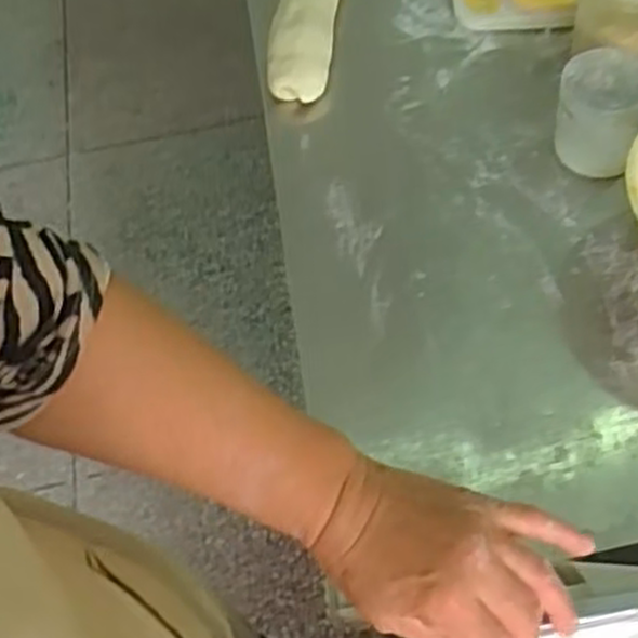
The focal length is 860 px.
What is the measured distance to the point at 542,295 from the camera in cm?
71.1

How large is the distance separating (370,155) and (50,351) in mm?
502

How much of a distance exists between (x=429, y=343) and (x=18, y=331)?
0.386m

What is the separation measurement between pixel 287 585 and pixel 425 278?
2.651ft

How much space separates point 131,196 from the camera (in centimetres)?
184.7

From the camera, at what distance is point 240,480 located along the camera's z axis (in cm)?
43.6

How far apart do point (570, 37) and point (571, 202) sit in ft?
0.749

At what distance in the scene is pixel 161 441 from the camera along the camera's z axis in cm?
42.0

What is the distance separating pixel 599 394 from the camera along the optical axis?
0.652 meters

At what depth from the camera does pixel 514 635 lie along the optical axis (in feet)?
1.481

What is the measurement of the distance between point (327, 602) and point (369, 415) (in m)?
0.766

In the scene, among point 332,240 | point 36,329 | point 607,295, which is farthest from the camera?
point 332,240

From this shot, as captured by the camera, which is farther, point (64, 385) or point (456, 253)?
point (456, 253)

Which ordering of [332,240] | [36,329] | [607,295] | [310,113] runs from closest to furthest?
1. [36,329]
2. [607,295]
3. [332,240]
4. [310,113]

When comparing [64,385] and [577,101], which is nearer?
[64,385]

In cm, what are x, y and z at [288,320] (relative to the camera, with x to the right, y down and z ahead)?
(-5.5, 0.2, 164.8)

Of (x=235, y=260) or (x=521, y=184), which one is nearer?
(x=521, y=184)

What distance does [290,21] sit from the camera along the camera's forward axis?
0.858 m

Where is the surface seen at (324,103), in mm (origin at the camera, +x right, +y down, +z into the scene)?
(7, -218, 864)

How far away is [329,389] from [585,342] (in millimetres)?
212

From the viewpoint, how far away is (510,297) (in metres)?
0.711

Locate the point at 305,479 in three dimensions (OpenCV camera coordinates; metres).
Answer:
(-0.006, 0.081, 0.439)

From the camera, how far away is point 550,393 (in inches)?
26.00
